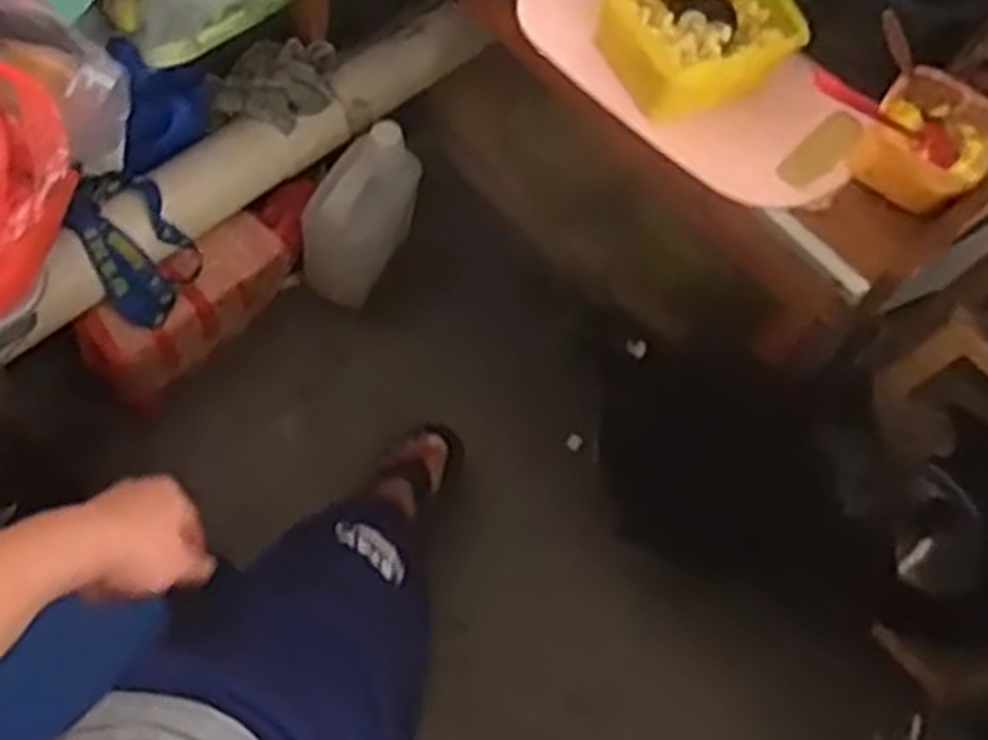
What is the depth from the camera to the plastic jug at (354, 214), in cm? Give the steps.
Edges: (401, 128), (304, 284)
Physical size across the view ≈ 27.2 cm
Apparent size = sqrt((401 - 304)^2 + (284 - 128)^2) = 184 px
Focal length ≈ 1050 px
Depth = focal length * physical size / apparent size = 1050 * 27.2 / 184 = 155.2 cm
